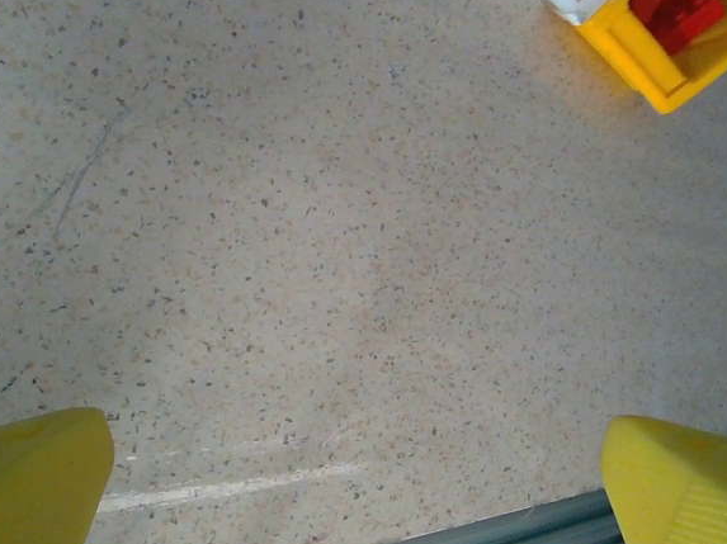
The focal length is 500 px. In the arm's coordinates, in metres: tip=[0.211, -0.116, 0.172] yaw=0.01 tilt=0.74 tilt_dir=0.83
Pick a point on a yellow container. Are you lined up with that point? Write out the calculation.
Yellow container: pixel (670, 80)
Where the gripper would land, going straight down: (173, 343)
Gap right in the image ≈ 0.355 m
Gap up in the image ≈ 0.184 m
Image right, in the arm's axes = (cos(yaw), sin(yaw)) = (cos(0.01), sin(0.01)) = (1.000, 0.010)
Image up, in the arm's axes = (-sin(yaw), cos(yaw)) = (-0.010, 1.000)
Move = gap right * image right + gap up * image up = 0.355 * (1.000, 0.010) + 0.184 * (-0.010, 1.000) = (0.353, 0.188) m
Goal = tip + move = (0.211, -0.116) + (0.353, 0.188) = (0.564, 0.072) m
Length of the move = sqrt(0.353^2 + 0.188^2) = 0.400 m
Lined up (within 0.02 m)? 0.400 >= 0.02, so no
